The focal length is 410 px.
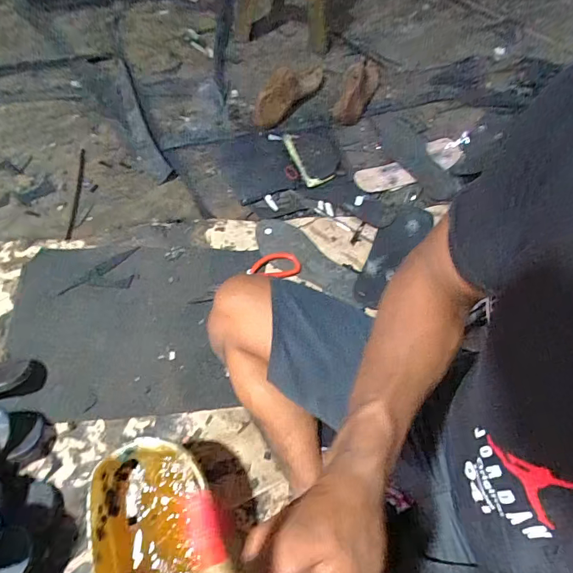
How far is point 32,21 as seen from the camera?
3.603 ft

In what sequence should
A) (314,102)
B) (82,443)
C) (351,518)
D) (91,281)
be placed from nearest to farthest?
(351,518), (82,443), (91,281), (314,102)

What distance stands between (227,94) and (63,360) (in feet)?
2.168

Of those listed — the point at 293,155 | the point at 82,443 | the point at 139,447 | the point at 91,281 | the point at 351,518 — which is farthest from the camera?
the point at 293,155

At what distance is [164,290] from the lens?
695mm

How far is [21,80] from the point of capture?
97.7cm

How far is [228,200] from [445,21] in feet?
2.758

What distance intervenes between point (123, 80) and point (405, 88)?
2.247ft

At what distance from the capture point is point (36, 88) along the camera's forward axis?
0.953 metres

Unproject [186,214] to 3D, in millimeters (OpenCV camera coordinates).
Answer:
(-194, -139, 788)

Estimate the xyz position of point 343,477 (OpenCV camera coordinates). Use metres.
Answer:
(0.039, 0.133, 0.282)

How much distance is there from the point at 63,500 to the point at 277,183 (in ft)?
2.088

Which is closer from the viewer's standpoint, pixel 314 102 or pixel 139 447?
pixel 139 447

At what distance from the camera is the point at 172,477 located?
0.539 m

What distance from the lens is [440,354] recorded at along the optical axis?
0.360m

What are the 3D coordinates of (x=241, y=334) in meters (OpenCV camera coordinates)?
(-0.058, 0.063, 0.530)

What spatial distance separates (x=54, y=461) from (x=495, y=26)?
142.3 centimetres

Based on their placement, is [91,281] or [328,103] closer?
[91,281]

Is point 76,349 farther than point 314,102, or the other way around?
point 314,102

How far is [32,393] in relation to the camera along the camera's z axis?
599 mm

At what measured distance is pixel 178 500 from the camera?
1.736 ft

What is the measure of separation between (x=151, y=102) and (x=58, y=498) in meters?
0.801

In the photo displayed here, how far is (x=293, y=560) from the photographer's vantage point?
23.1cm
